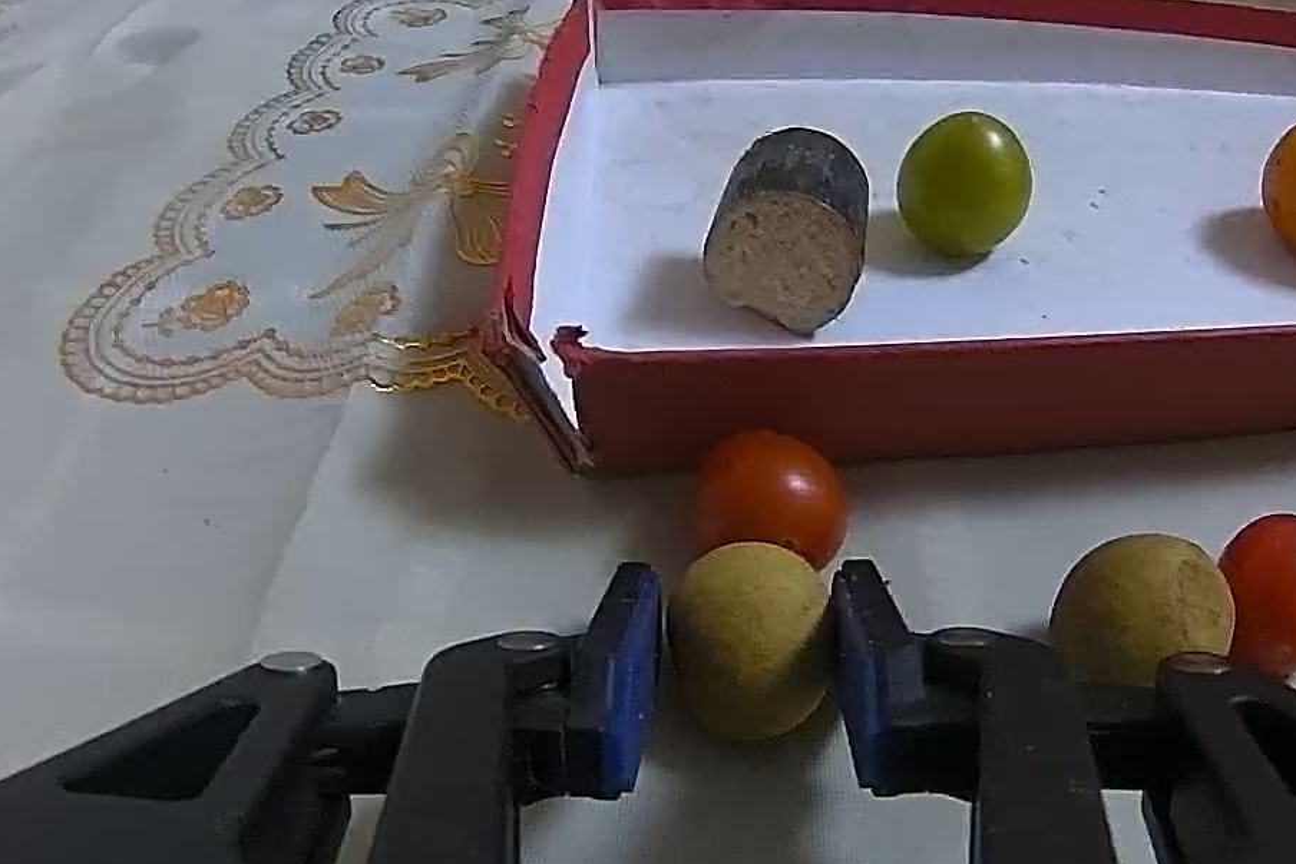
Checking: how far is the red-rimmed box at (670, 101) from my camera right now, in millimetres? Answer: The distance from the camera to the red-rimmed box at (670, 101) is 330 millimetres.
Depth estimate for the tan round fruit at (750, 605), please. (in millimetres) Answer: The camera sees the tan round fruit at (750, 605) at a depth of 138 millimetres.
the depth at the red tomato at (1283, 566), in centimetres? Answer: The red tomato at (1283, 566) is at a depth of 16 centimetres.
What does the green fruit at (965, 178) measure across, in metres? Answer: The green fruit at (965, 178) is approximately 0.04 metres in width.
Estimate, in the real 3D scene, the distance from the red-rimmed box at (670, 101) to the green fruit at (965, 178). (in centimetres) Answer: distance from the red-rimmed box at (670, 101) to the green fruit at (965, 178) is roughly 12 centimetres
